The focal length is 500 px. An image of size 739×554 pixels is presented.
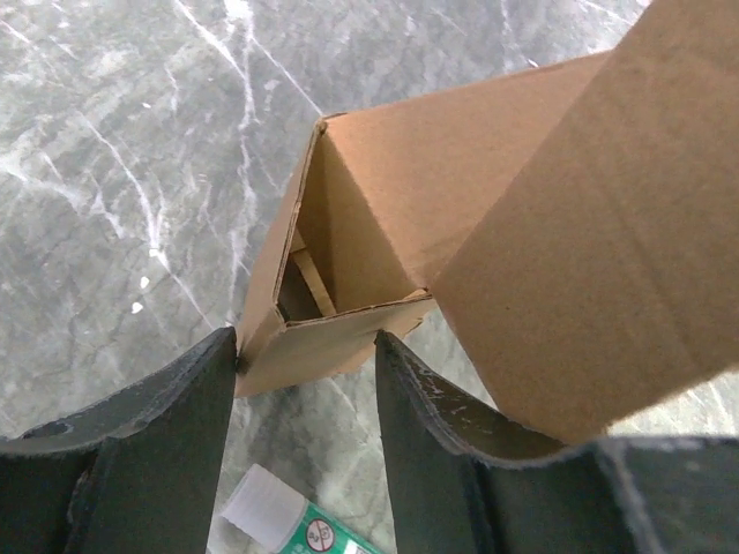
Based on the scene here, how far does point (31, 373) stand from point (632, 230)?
0.601 feet

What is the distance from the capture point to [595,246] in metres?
0.08

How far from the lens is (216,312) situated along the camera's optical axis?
0.636 feet

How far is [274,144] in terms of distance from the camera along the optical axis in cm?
23.5

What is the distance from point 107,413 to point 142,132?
0.17 m

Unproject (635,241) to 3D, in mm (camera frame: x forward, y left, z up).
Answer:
(71, -36, 5)

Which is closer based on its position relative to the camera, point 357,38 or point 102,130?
point 102,130

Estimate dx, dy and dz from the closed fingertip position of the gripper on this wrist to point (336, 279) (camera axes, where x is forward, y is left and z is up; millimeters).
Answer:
(7, -9, 17)

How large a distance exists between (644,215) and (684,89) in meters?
0.02

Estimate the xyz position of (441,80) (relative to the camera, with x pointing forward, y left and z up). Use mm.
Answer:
(291, -41, 113)

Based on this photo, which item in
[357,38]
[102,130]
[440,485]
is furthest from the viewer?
[357,38]

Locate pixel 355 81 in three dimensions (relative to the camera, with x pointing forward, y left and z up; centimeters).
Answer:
(26.8, 0.8, 10.5)

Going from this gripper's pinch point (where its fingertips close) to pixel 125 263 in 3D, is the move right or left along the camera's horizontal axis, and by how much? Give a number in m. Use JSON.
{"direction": "left", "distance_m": 0.077}

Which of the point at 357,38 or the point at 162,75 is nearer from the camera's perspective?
the point at 162,75

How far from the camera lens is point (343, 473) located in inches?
7.36

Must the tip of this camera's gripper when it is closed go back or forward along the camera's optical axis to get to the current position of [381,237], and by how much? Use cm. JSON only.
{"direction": "back", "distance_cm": 2.5}

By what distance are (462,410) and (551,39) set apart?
1.079 feet

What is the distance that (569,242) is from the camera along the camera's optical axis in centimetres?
8.1

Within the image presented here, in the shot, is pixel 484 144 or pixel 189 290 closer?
pixel 484 144

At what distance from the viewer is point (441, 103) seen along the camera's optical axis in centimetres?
14.3

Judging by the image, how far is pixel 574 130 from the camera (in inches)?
3.05

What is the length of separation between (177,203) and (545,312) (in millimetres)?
167

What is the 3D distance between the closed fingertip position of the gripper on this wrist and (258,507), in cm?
5.8

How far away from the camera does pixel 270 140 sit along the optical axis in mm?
235

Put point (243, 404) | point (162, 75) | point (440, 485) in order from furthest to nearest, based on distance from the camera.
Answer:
point (162, 75) > point (243, 404) > point (440, 485)

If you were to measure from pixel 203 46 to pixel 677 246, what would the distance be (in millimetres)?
242

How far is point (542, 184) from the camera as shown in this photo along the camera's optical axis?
84 millimetres
